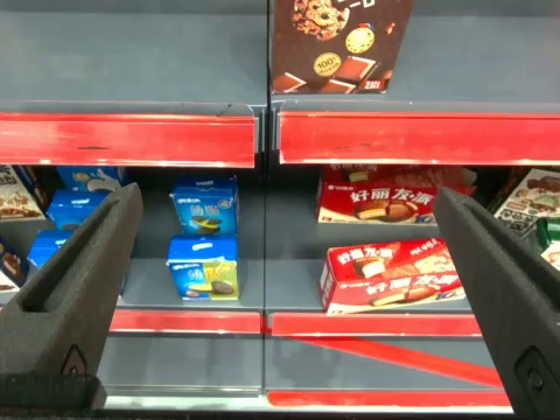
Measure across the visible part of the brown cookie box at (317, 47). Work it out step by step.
Actual size ≈ 9.1 cm
Edge pixels: (271, 47), (399, 47)
Size in pixels = 399 - 271 = 128 px
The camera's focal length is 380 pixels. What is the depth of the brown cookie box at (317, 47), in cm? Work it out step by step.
Depth = focal length × actual size / size in pixels = 380 × 9.1 / 128 = 27.0 cm
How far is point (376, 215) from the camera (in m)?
0.665
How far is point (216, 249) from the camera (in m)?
0.479
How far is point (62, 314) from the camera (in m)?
0.075
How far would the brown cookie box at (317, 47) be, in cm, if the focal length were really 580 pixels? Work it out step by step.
Depth = focal length × actual size / size in pixels = 580 × 9.1 / 128 = 41.2 cm
